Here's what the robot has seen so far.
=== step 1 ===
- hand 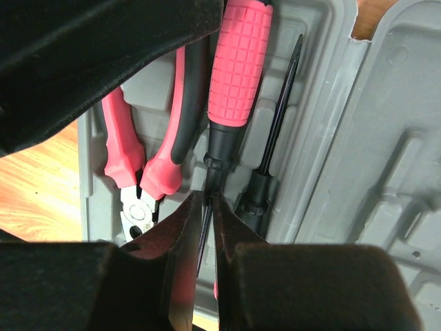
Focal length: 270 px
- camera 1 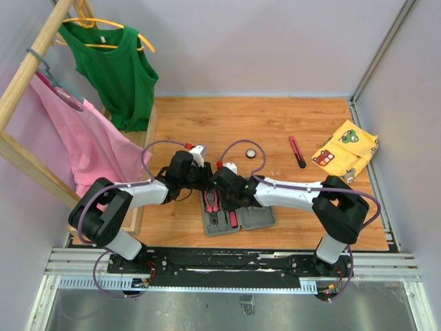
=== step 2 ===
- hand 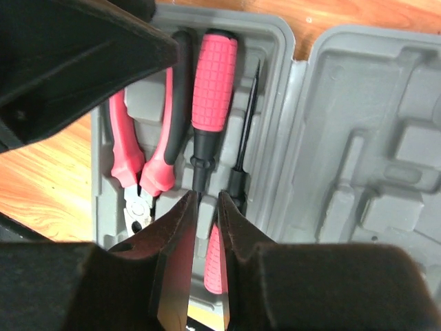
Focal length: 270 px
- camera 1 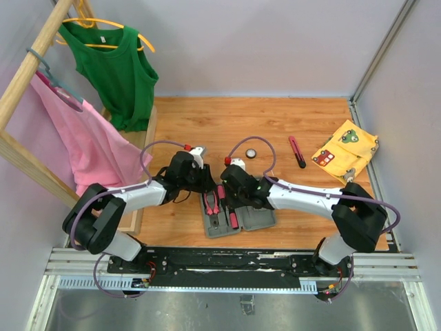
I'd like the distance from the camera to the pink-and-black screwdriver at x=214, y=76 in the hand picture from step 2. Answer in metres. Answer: 0.151 meters
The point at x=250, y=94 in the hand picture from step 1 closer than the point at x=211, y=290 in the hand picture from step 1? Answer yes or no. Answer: yes
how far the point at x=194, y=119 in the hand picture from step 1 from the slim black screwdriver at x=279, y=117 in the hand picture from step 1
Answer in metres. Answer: 0.041 meters
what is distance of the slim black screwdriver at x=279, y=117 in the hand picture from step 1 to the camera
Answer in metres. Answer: 0.127 meters
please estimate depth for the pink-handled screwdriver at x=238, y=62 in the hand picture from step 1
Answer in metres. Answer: 0.115 meters
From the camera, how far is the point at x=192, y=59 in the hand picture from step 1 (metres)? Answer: 0.121 meters
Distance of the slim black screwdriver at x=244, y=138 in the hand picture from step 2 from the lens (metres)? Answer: 0.164 meters
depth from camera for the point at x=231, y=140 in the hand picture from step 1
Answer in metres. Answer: 0.132 meters
